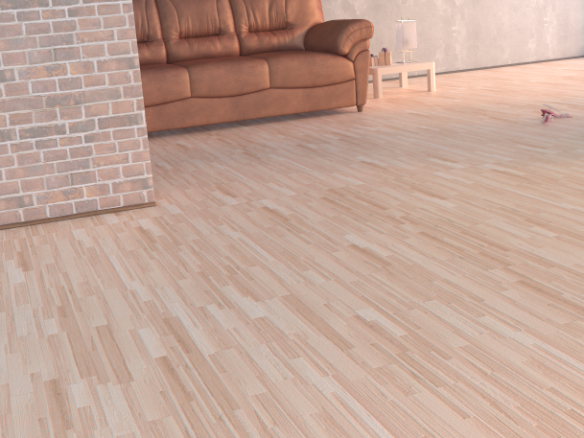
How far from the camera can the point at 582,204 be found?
10.6ft

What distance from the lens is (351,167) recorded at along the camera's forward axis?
4228 mm

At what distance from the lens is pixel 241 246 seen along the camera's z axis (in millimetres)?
3020

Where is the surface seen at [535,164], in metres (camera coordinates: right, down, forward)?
(1.13, -0.26, 3.97)

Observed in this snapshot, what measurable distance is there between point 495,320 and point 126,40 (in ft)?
6.79

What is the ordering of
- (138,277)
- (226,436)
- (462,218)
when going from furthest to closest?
(462,218) → (138,277) → (226,436)

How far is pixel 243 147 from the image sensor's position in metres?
5.04

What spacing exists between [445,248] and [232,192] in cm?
133

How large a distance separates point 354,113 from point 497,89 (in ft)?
4.60

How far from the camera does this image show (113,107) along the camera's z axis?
3.58 meters

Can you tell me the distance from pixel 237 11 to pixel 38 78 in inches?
123

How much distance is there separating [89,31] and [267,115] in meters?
2.46

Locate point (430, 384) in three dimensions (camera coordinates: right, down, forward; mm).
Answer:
(302, 362, 1882)

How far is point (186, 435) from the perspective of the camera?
174cm

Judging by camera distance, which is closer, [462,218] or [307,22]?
[462,218]

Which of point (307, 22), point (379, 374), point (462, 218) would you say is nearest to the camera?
point (379, 374)

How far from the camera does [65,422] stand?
1.83m

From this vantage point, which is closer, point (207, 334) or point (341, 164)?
point (207, 334)

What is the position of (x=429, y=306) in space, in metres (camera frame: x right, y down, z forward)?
(0.37, 0.24, 2.34)

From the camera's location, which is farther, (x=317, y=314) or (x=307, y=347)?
(x=317, y=314)

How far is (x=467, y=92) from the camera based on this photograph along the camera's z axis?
6724 millimetres

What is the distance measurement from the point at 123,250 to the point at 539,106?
3.57m

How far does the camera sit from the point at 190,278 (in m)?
2.72
